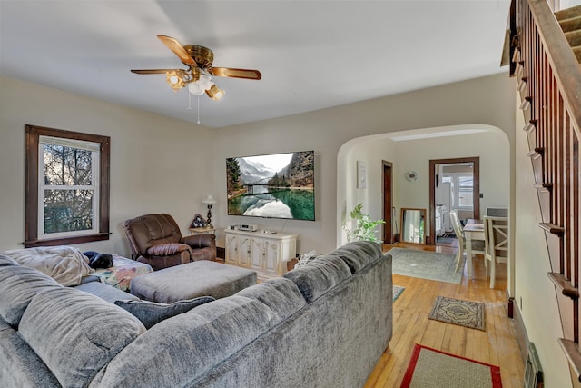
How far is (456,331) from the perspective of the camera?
2.54 m

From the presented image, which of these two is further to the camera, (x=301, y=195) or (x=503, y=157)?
(x=503, y=157)

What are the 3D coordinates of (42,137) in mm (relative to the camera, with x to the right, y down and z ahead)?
(-2982, -676, 3324)

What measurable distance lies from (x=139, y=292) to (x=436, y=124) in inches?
141

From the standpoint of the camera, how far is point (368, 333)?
1.81 metres

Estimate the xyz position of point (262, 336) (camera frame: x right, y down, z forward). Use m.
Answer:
(-0.10, 0.53, 1.02)

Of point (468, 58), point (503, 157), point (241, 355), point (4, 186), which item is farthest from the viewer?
point (503, 157)

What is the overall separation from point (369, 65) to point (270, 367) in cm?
273

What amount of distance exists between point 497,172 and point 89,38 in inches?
279

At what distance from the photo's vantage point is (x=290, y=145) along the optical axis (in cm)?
448

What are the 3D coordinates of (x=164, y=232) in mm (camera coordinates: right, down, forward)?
(-1863, 565, 4102)

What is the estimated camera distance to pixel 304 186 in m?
4.32

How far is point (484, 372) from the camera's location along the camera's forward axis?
197 centimetres

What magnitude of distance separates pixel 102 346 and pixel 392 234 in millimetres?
6474

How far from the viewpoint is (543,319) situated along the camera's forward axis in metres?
1.63

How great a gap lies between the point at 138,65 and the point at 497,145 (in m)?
6.66

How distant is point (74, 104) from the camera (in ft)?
11.8

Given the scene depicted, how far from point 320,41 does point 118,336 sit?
240 cm

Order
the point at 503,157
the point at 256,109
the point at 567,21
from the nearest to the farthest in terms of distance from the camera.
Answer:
the point at 567,21 → the point at 256,109 → the point at 503,157

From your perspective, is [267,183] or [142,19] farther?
[267,183]

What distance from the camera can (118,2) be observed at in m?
1.84

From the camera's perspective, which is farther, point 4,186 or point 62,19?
point 4,186

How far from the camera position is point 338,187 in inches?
160
